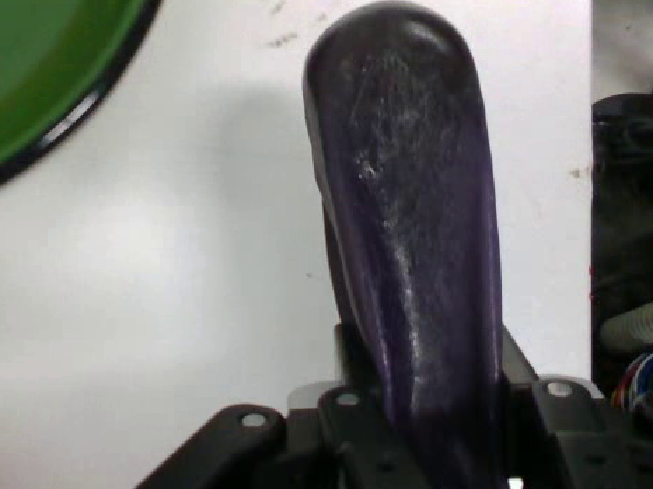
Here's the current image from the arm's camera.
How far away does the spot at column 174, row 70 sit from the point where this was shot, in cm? Maybe 27.1 cm.
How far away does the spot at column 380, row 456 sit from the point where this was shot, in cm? Maybe 12.3 cm.
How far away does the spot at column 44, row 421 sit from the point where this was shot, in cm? Maybe 24.3 cm.
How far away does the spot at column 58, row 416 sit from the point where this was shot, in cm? Maybe 24.4 cm.
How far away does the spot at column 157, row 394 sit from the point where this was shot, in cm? Maybe 24.9 cm.
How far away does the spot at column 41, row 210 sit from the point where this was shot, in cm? Maybe 25.5 cm.
